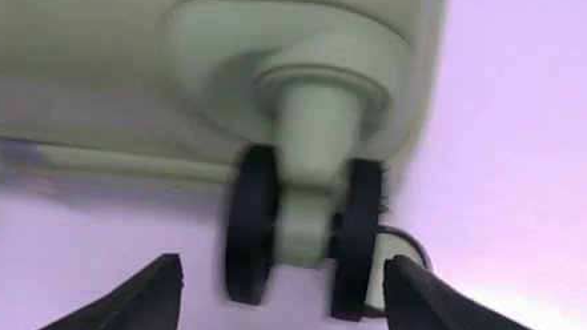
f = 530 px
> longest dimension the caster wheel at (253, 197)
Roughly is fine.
5 cm
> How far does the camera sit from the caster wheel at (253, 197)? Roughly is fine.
16 cm
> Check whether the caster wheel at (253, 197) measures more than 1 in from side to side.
no
